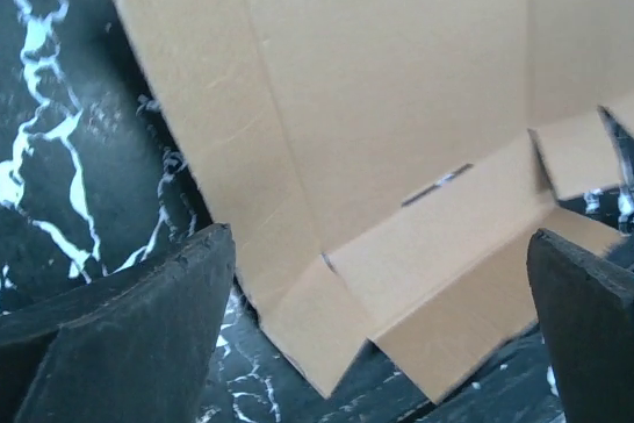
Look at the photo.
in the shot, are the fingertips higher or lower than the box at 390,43 lower
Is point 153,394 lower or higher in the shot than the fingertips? lower
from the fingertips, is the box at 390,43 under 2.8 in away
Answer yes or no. no
